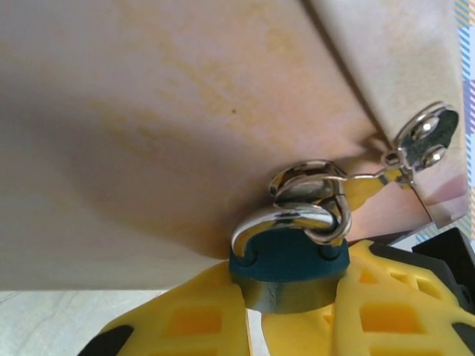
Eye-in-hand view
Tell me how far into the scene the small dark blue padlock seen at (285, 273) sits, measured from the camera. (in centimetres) 7.5 cm.
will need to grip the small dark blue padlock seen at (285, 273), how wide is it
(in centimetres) Roughly 2.6 cm.
